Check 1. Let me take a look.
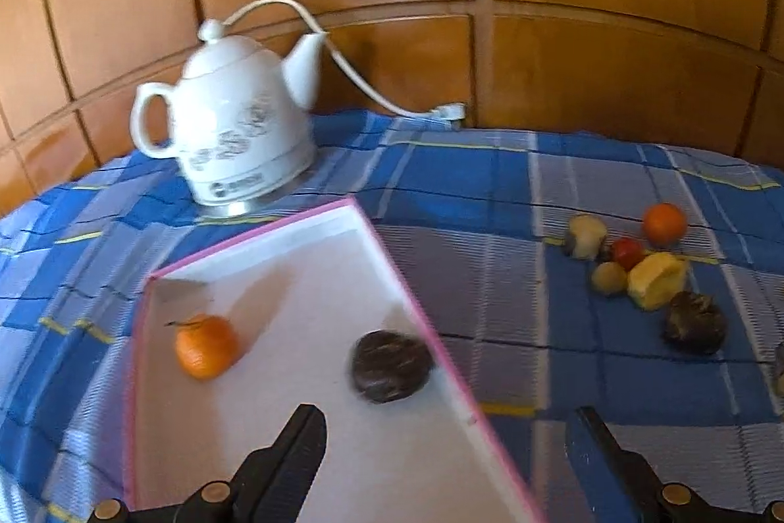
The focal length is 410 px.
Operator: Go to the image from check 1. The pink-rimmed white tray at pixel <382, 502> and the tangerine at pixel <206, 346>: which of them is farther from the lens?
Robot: the tangerine
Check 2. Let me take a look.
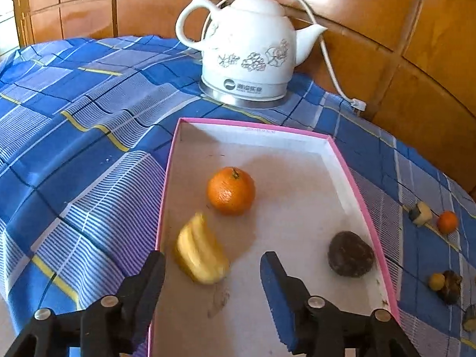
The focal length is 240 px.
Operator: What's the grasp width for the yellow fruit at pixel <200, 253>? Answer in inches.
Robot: ~1.3 inches
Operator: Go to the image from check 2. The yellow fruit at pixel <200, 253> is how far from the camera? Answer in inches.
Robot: ~6.1 inches
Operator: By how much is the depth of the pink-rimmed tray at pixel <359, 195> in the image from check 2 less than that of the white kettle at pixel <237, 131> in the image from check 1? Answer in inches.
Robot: 4.2 inches
